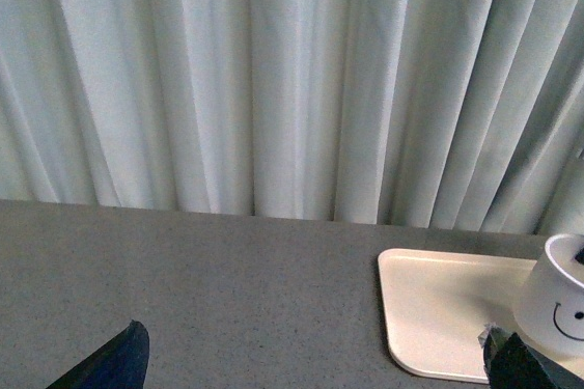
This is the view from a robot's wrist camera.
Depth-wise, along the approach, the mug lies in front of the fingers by 8.1 in.
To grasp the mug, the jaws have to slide right.
